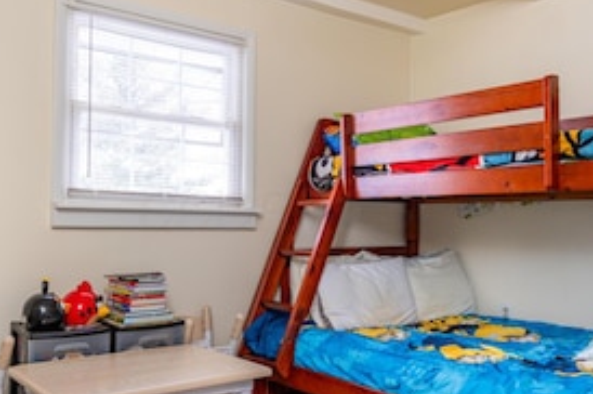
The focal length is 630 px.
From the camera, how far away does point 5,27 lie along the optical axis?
2.85 m

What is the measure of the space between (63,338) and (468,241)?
2.66 metres

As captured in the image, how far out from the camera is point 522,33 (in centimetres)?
397

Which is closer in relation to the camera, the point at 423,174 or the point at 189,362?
the point at 189,362

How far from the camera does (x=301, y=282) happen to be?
3380 mm

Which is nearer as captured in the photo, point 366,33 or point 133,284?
point 133,284

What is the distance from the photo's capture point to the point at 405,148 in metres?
3.08

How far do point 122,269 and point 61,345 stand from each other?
24.1 inches

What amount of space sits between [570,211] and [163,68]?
8.06 ft

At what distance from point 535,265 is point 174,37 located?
8.23ft

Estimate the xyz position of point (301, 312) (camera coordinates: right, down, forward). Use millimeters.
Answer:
(25, 612, 3287)

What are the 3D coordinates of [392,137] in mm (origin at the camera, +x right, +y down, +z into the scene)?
(543, -337, 3584)

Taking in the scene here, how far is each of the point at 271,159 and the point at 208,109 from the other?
1.67 feet

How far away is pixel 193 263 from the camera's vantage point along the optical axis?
11.5 feet

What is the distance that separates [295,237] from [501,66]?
1.71m

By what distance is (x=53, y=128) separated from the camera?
9.76 feet

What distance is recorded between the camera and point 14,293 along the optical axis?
112 inches

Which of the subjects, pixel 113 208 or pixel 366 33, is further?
pixel 366 33

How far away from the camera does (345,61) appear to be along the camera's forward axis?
4244 millimetres

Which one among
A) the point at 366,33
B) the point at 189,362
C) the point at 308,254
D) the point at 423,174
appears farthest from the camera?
the point at 366,33

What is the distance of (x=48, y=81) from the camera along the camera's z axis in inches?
117

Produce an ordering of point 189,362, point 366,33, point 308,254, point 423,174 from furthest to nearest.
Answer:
point 366,33 → point 308,254 → point 423,174 → point 189,362

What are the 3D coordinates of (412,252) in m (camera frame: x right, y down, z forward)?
(0.80, 0.38, 4.35)
